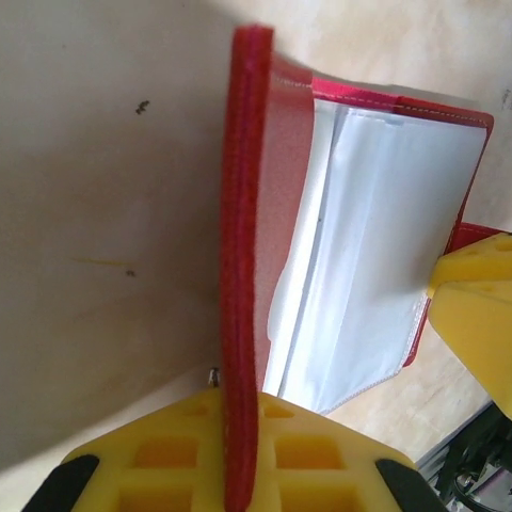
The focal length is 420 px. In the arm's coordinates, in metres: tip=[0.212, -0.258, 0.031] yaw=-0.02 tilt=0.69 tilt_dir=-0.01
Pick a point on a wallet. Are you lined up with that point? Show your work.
Wallet: at (348, 180)
Where the gripper would land if lowered vertically: (190, 369)
Error right in the picture ≈ 0.045 m
Error up in the picture ≈ 0.043 m
Picture right, in the arm's axes = (cos(yaw), sin(yaw)) = (cos(-0.02), sin(-0.02)) = (1.000, -0.020)
Picture up, in the arm's axes = (-sin(yaw), cos(yaw)) = (0.020, 1.000)
Move = error right × picture right + error up × picture up = 0.045 × (1.000, -0.020) + 0.043 × (0.020, 1.000) = (0.046, 0.042) m
New position = tip + move = (0.212, -0.258) + (0.046, 0.042) = (0.258, -0.216) m
Distance to move = √(0.046² + 0.042²) = 0.062 m
Lined up (within 0.02 m)? 0.062 ≥ 0.02, so no
